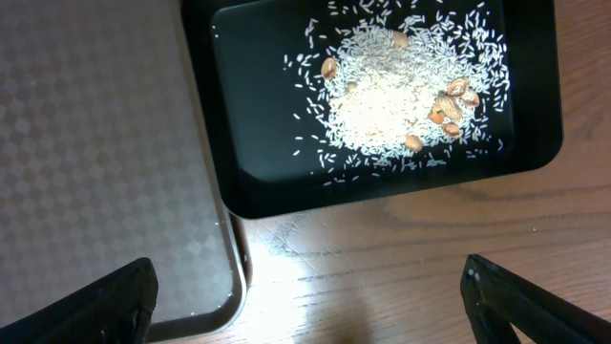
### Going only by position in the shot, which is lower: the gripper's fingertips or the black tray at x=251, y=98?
the gripper's fingertips

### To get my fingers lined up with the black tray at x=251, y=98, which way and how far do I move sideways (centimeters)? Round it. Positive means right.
-5

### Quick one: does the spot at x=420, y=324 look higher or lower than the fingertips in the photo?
lower

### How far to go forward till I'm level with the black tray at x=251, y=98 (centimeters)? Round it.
20

